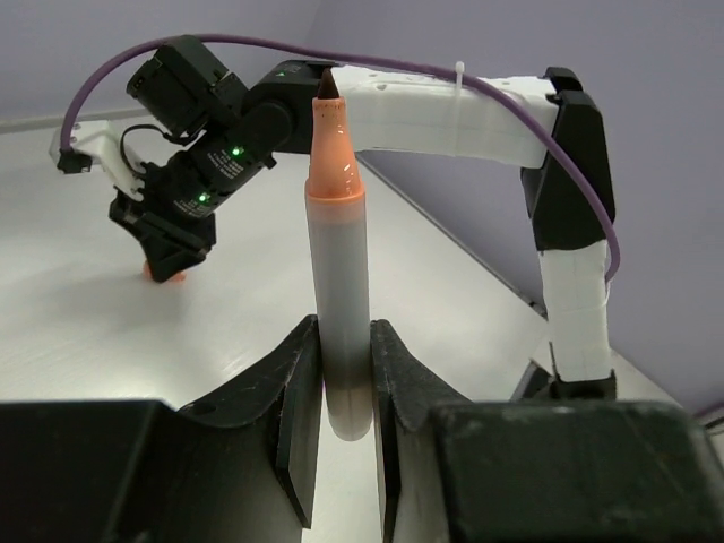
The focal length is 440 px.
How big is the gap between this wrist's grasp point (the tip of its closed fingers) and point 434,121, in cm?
24.0

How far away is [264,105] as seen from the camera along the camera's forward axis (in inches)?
13.22

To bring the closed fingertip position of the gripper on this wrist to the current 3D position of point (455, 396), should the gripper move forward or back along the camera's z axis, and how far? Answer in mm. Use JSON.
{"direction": "back", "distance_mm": 69}

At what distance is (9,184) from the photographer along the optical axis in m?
0.49

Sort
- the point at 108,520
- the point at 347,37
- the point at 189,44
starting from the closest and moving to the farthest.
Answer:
the point at 108,520
the point at 189,44
the point at 347,37

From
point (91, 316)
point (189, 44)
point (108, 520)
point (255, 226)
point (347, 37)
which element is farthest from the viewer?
point (347, 37)

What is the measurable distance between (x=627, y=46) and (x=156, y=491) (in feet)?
2.60

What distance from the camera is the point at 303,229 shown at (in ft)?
2.19

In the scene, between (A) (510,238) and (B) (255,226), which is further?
(A) (510,238)

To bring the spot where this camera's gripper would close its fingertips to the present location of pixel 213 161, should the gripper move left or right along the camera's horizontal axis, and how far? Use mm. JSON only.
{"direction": "left", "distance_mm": 122}

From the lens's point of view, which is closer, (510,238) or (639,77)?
(639,77)

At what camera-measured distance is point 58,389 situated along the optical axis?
1.254 ft

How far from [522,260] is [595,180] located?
0.52 m

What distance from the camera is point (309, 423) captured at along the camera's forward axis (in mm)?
69

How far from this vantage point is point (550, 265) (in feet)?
1.30

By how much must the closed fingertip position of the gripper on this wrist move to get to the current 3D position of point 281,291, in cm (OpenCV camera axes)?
(-10.2, 0.1, 41.7)

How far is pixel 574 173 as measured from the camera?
1.064ft

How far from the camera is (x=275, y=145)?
35.5 cm

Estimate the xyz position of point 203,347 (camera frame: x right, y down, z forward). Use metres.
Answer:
(-0.172, 0.074, 0.468)

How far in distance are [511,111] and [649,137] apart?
0.47 meters

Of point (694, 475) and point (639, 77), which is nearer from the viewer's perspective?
point (694, 475)

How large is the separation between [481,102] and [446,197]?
1.819 feet

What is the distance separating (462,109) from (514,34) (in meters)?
0.49

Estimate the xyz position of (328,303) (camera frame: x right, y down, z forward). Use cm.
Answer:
(-0.9, 0.7, 11.4)

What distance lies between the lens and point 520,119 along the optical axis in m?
0.32

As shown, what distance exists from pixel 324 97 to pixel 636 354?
86.6cm

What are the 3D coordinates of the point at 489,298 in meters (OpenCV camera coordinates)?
(0.214, 0.035, 0.763)
